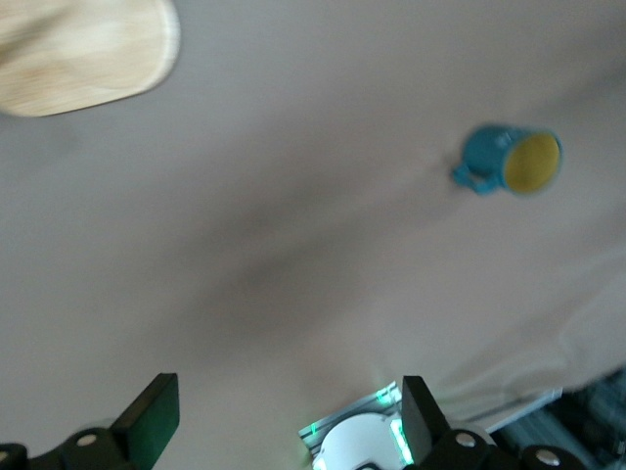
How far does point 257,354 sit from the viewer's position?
585 mm

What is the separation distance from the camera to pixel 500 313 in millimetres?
660

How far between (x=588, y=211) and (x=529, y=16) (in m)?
0.327

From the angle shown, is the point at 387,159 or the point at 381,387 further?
the point at 381,387

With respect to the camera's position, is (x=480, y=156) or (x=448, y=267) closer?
(x=480, y=156)

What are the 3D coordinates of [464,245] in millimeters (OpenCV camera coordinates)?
(230, 9, 588)

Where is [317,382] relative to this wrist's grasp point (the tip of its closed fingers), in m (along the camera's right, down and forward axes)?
(0.012, 0.177, 0.469)

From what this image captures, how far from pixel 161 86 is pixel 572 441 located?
1499 mm

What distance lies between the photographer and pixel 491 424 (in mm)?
778

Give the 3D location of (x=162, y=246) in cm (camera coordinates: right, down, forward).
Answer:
(-19.7, 0.9, 48.7)

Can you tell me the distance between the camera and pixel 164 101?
0.423 meters

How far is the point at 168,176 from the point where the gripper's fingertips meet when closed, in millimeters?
363

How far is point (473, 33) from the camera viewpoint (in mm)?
467

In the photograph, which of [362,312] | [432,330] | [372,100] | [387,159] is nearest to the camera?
[372,100]

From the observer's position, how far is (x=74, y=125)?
41.4 centimetres

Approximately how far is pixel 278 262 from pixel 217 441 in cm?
34.5

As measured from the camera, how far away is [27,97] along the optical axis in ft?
1.290

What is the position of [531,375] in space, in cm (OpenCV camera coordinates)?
(42.7, 27.0, 74.4)

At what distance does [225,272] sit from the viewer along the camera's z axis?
520 millimetres

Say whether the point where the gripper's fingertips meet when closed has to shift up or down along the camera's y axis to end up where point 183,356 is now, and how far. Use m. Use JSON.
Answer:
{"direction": "down", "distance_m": 0.112}

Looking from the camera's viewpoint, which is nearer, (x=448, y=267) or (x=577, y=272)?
(x=448, y=267)

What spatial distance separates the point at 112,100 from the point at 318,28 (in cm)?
24.1

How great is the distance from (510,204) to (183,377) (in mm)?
564

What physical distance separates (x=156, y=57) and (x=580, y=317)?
32.01 inches

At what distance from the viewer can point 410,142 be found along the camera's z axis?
504 mm

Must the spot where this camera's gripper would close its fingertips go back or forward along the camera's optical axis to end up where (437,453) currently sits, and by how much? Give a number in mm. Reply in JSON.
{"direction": "back", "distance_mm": 66}

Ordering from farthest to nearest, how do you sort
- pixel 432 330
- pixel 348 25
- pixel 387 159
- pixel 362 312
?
pixel 432 330 → pixel 362 312 → pixel 387 159 → pixel 348 25
